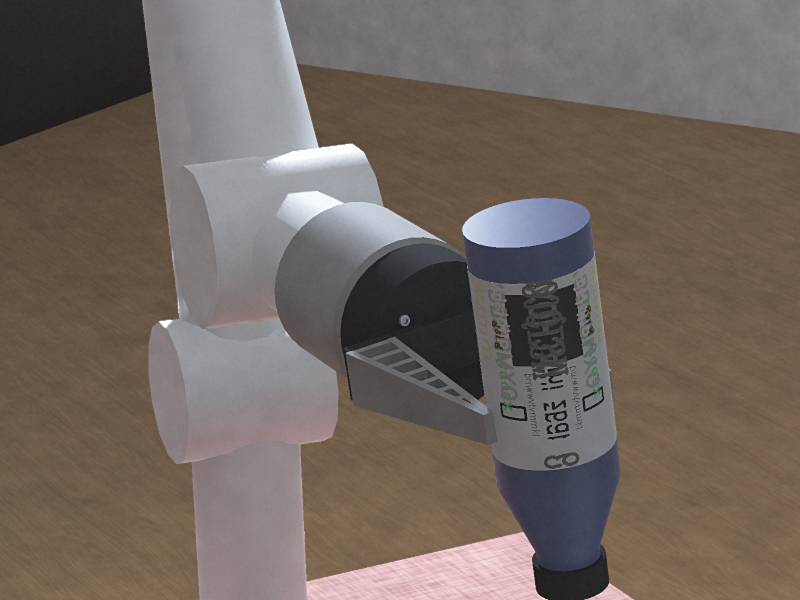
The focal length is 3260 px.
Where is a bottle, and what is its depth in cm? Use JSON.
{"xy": [547, 384], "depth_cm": 125.7}
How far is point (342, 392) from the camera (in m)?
4.205
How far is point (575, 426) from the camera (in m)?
1.266
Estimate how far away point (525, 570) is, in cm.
193.5
